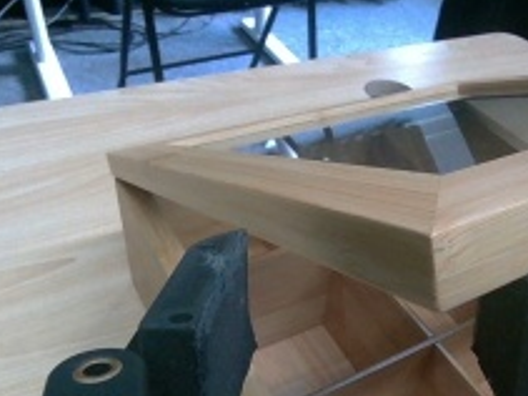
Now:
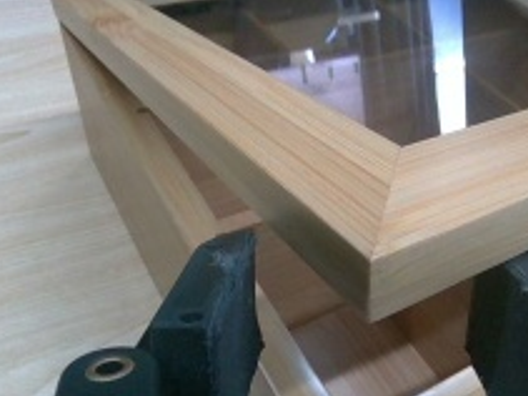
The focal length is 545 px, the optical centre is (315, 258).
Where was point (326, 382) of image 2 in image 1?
out of view
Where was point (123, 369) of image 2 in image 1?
on the gripper
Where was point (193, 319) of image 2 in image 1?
on the gripper
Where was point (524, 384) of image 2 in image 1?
on the gripper
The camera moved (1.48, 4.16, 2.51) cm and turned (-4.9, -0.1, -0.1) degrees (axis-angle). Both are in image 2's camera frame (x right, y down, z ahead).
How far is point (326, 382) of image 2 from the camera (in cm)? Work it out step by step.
Match in image 1: out of view, so can't triangulate
Estimated depth ≈ 20.8 cm
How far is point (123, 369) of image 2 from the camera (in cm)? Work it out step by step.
Match in image 1: it moves with the camera, so can't triangulate
Estimated depth ≈ 6.9 cm
